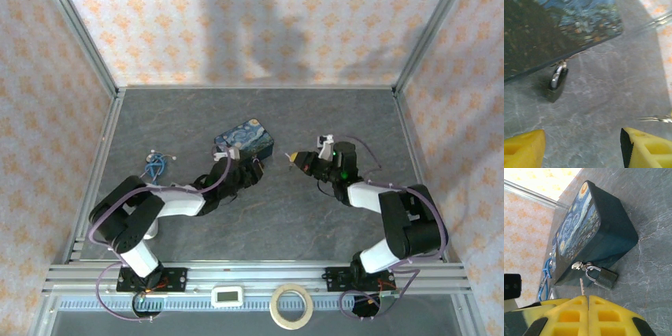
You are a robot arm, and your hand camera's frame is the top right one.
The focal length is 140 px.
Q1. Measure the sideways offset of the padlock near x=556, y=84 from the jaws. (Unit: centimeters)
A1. 2.5 centimeters to the left

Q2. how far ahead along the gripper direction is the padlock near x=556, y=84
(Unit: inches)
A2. about 1.8 inches

